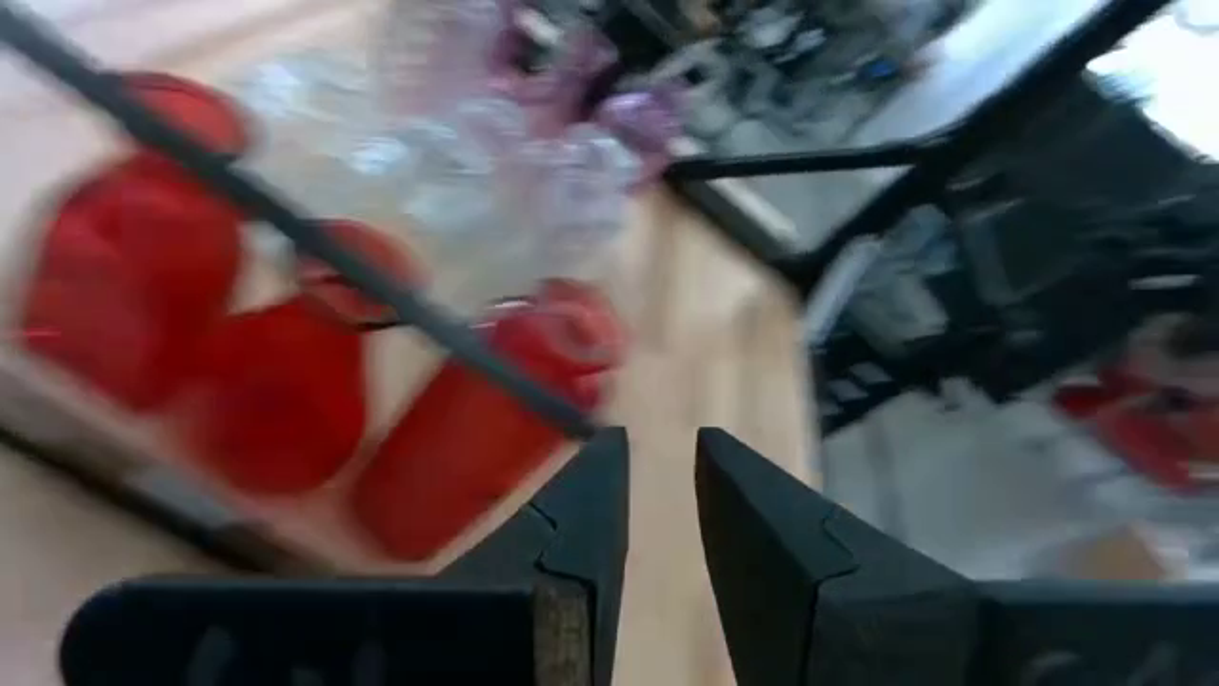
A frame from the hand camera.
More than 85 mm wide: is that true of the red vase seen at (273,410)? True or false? False.
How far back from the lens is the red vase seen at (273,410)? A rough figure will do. 21 cm.
